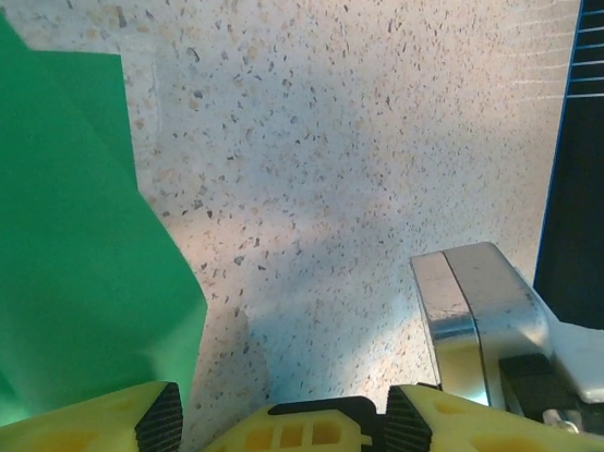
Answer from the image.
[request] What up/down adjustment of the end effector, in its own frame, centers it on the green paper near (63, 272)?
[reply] 2.7 centimetres up
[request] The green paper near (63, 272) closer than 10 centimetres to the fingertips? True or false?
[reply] True
